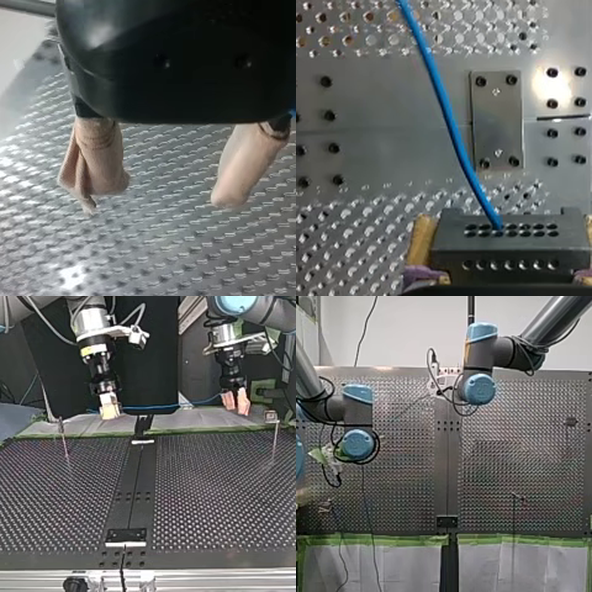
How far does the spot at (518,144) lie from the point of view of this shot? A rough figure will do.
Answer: 0.45 m
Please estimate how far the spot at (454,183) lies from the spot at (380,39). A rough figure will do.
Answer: 0.15 m
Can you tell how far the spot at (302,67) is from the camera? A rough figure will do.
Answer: 0.43 m
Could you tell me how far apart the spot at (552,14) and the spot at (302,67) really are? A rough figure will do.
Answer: 0.24 m
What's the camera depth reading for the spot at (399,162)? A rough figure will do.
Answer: 0.45 m
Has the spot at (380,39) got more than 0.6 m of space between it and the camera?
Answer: Nope
